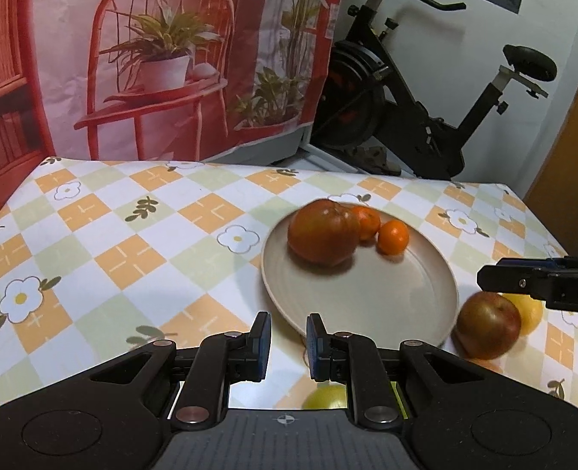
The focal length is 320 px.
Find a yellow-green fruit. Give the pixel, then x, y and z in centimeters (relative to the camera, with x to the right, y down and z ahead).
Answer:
(324, 397), at (2.3, 10.4, 18.7)

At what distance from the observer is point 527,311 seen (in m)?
0.253

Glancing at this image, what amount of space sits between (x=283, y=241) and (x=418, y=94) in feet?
4.470

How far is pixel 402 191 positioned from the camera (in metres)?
0.470

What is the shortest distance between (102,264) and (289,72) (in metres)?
1.001

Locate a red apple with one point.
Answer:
[322, 232]

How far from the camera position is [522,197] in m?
1.200

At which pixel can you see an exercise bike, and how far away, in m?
(429, 122), 0.945 m

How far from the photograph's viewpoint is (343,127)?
4.510 feet

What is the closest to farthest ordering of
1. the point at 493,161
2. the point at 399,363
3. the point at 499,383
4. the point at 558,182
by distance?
the point at 499,383 → the point at 399,363 → the point at 558,182 → the point at 493,161

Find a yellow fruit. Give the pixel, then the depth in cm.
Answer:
(528, 311), 25.2 cm

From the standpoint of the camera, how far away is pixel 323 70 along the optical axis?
1.169 m

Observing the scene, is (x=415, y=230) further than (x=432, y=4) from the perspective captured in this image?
No

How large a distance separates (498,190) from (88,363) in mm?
726

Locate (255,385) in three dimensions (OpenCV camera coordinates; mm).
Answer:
(-26, 114, 224)

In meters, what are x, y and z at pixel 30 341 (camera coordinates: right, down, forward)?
(-0.227, 0.091, 0.201)

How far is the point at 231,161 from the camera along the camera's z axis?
1.095 metres

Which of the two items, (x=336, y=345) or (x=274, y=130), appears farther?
(x=274, y=130)

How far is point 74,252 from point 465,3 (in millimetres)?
1586

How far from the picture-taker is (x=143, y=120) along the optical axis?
0.725 m

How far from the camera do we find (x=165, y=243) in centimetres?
31.7

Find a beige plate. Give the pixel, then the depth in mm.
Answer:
(361, 293), 302 mm
